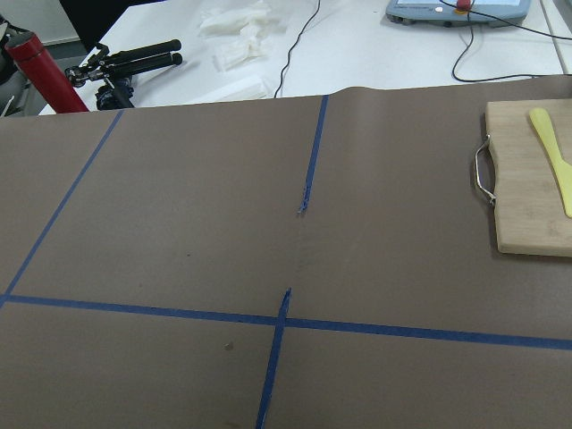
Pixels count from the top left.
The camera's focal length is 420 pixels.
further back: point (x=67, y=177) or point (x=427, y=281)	Point (x=67, y=177).
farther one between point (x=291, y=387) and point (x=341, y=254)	Point (x=341, y=254).
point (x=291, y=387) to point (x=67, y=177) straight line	21.1in.
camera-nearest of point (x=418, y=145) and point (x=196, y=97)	Point (x=418, y=145).
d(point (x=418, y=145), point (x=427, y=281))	8.3in.
